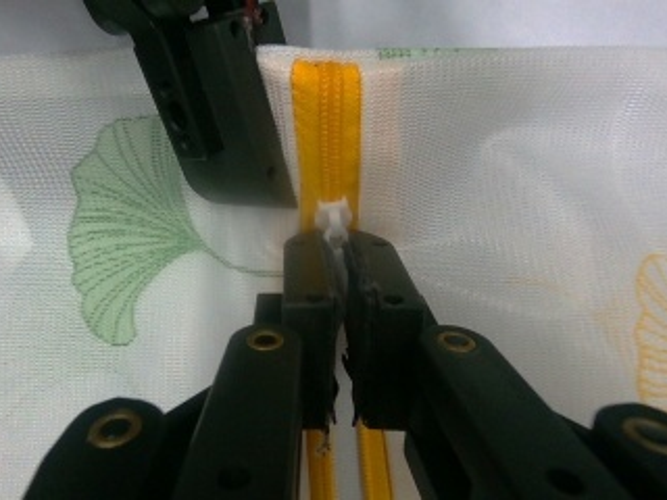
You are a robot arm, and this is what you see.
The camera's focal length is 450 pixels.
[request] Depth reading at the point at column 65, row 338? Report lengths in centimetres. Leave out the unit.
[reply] 10.4
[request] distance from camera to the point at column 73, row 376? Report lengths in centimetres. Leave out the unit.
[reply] 10.2
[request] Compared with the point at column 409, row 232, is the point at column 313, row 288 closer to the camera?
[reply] Yes.
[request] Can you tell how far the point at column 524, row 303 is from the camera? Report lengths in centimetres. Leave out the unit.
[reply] 11.5
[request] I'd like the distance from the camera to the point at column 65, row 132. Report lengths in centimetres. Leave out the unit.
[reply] 10.5
